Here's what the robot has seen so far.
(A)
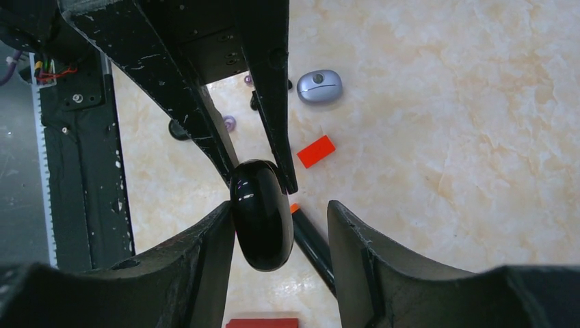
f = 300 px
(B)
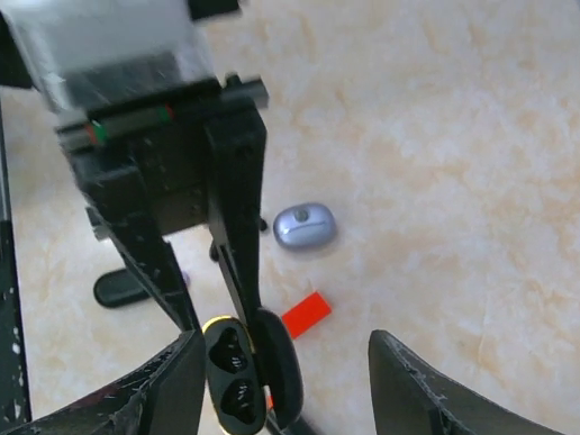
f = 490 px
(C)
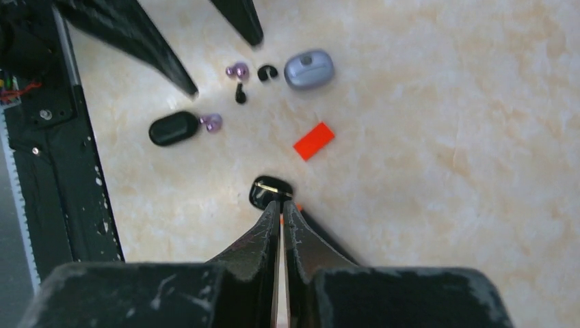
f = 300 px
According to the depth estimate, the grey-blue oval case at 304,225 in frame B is 49 centimeters from the camera.
